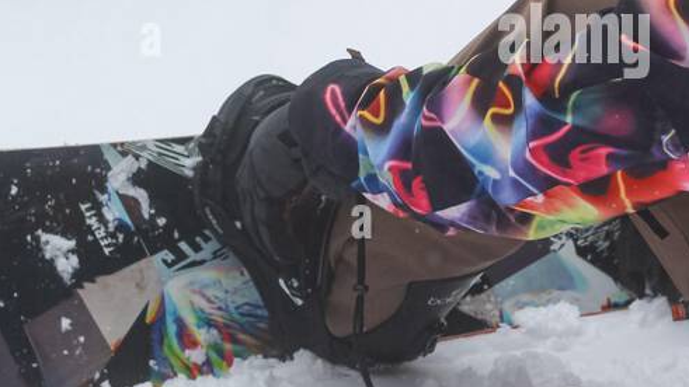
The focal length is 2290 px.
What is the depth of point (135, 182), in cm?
286.1
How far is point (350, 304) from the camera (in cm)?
267.1
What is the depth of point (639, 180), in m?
2.22
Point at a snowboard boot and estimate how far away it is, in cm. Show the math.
Location: (268, 211)
Endpoints: (235, 90), (308, 348)
Size in pixels = sqrt((308 - 235)^2 + (348 - 90)^2) = 268 px
Physical size: about 31.8 cm
Depth = focal length * physical size / size in pixels = 2290 * 31.8 / 268 = 271.7 cm
